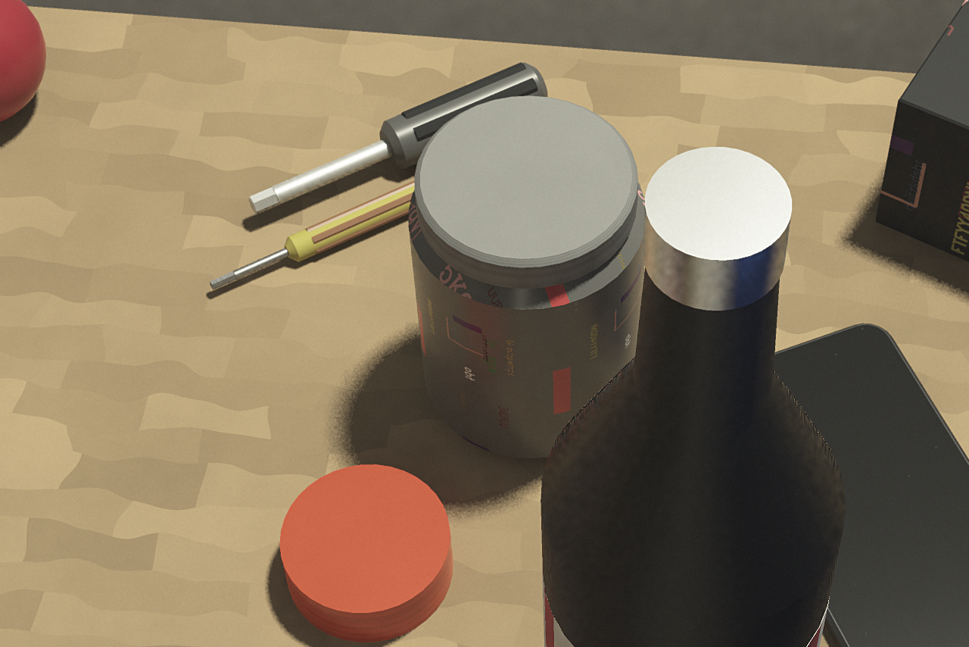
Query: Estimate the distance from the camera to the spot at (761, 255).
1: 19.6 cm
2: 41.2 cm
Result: 2
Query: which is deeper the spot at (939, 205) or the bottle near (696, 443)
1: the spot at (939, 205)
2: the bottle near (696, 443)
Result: 1
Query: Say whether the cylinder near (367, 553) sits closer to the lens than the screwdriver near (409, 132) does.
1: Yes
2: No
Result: 1
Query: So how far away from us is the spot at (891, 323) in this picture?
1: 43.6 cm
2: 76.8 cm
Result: 2
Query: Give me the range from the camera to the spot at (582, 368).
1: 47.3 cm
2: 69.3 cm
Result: 2
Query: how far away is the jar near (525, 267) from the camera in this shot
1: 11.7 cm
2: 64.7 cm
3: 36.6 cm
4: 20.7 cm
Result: 2
